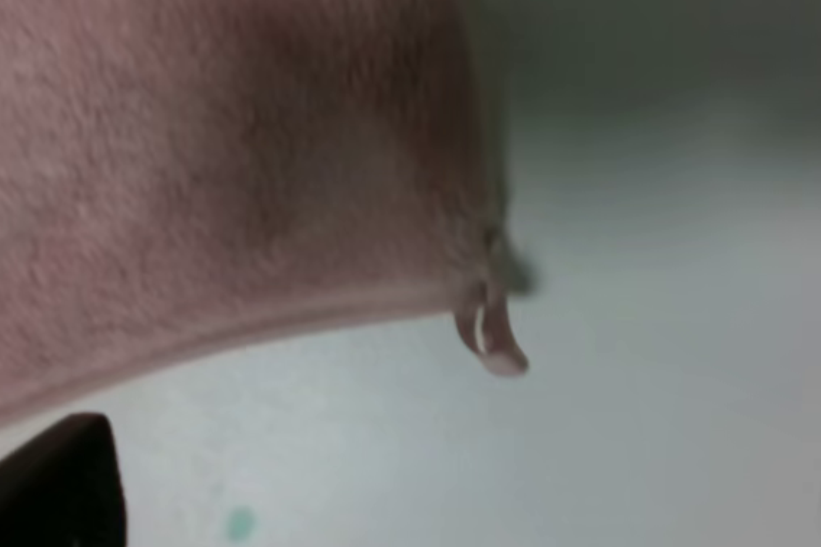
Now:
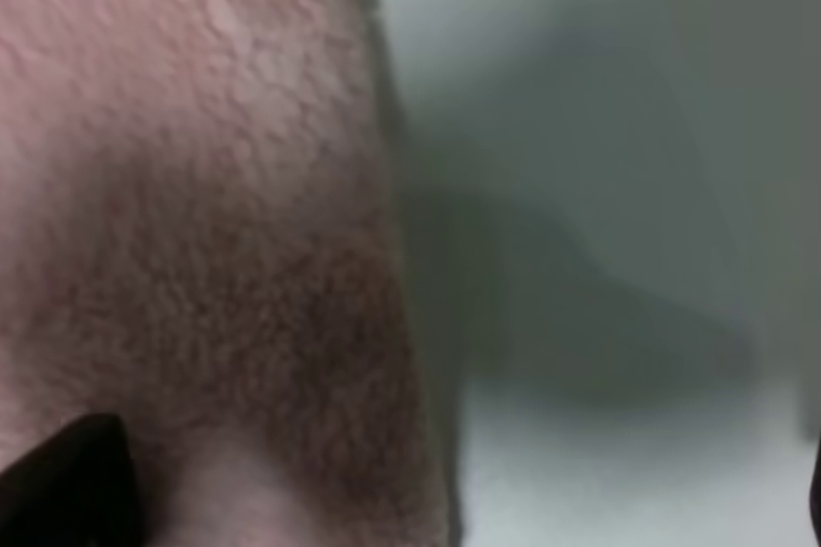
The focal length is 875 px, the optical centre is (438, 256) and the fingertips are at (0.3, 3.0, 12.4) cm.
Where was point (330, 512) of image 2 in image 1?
[421, 155]
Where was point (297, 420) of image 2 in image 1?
[397, 90]
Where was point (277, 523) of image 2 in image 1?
[385, 169]
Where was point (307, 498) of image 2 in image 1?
[405, 146]
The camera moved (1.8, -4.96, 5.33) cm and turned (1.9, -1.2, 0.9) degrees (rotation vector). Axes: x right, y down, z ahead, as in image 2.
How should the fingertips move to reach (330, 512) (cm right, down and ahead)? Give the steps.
Same point in image 1: (421, 155)
Lens distortion: small
Without the rotation = (421, 155) rotated by (-1.9, 1.2, -0.9) degrees = (438, 184)
Disparity in y = 184 - 512 = -328 px
Pixels from centre = 184 - 256 = -72 px
Depth = (focal length * move down - pixels from centre * move ahead) / disparity = (875 * (-4.96) - (-72) * 5.33) / (-328) = (-4340 - (-383.76)) / (-328) = -3956.24 / (-328) = 12.1 cm
Right of the camera = (x - centre x) * depth / focal length = (330 - 438) * 12.1 / 875 = -1.5 cm
Down from the camera = (y - centre y) * depth / focal length = (512 - 256) * 12.1 / 875 = 3.5 cm
From the fingertips = (right, down, depth) - fingertips = (-1.5, 3.5, 12.1) - (0.3, 3.0, 12.4) = (-1.8, 0.5, -0.3) cm
If I closed now, would that point be between the fingertips? yes
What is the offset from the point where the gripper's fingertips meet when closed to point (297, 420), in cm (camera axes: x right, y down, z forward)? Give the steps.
Same point in image 1: (397, 90)
Lens distortion: small
Without the rotation = (397, 90) rotated by (-1.9, 1.2, -0.9) degrees = (413, 121)
Disparity in y = 121 - 420 = -299 px
Pixels from centre = 121 - 256 = -135 px
Depth = (focal length * move down - pixels from centre * move ahead) / disparity = (875 * (-4.96) - (-135) * 5.33) / (-299) = (-4340 - (-719.55)) / (-299) = -3620.45 / (-299) = 12.1 cm
Right of the camera = (x - centre x) * depth / focal length = (297 - 438) * 12.1 / 875 = -1.9 cm
Down from the camera = (y - centre y) * depth / focal length = (420 - 256) * 12.1 / 875 = 2.3 cm
From the fingertips = (right, down, depth) - fingertips = (-1.9, 2.3, 12.1) - (0.3, 3.0, 12.4) = (-2.2, -0.7, -0.3) cm
If I closed now, would that point be between the fingertips? maybe
